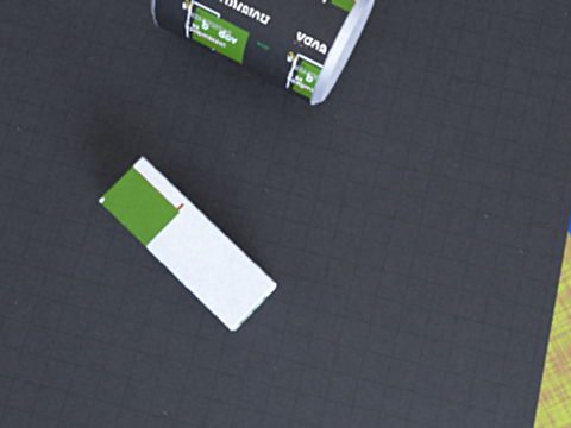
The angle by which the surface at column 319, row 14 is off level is 10 deg.
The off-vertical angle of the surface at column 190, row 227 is 90 deg.
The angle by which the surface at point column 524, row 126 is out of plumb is 90 deg.
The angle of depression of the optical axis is 80 deg.
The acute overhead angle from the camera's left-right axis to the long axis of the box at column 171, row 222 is 43 deg.
